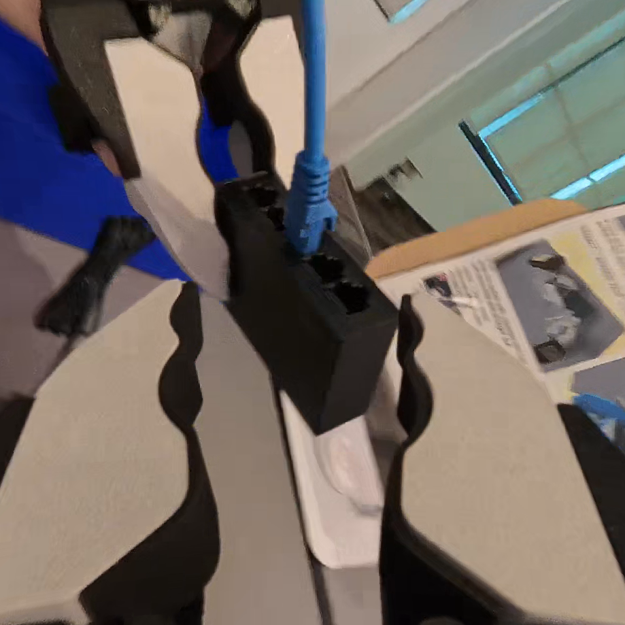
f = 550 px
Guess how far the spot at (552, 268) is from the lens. 0.518 metres
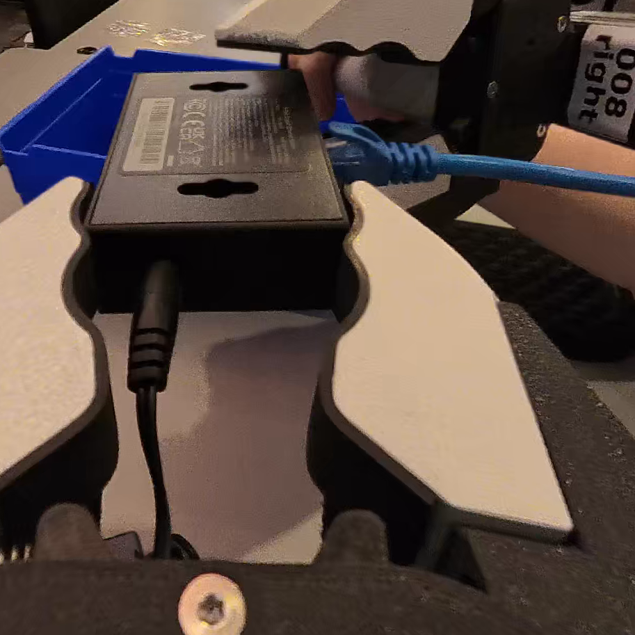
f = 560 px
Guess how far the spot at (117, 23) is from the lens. 0.920 metres
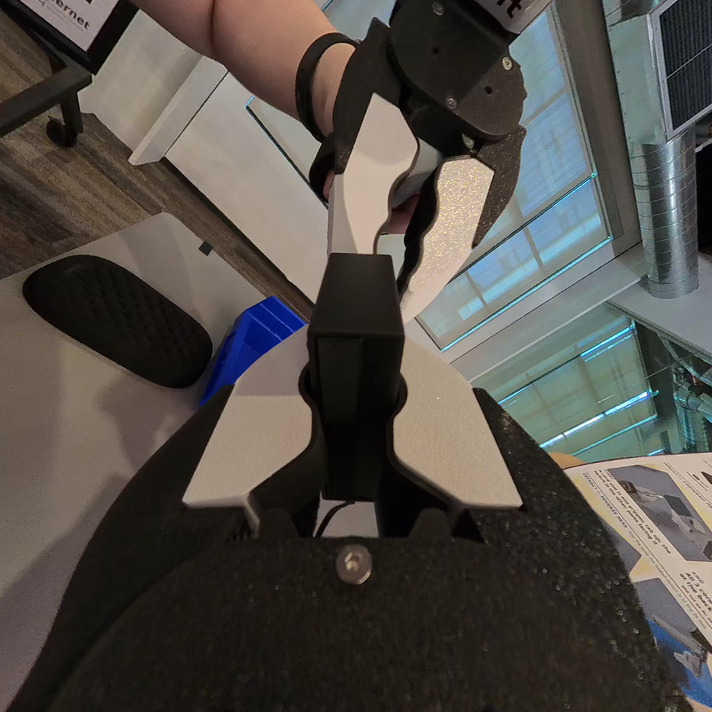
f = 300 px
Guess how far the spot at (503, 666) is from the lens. 0.039 metres
